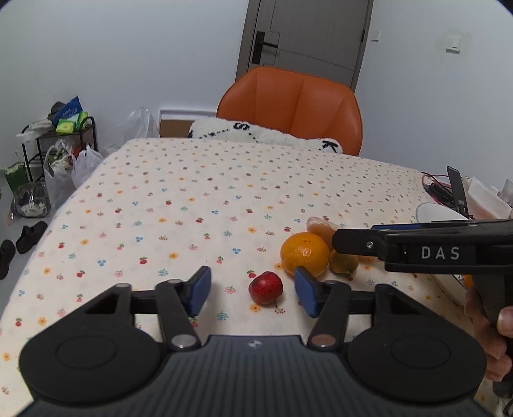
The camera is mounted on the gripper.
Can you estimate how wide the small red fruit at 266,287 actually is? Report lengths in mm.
24 millimeters

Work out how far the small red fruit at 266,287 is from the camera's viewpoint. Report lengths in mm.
156 millimeters

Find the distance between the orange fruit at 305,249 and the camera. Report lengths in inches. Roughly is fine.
7 inches

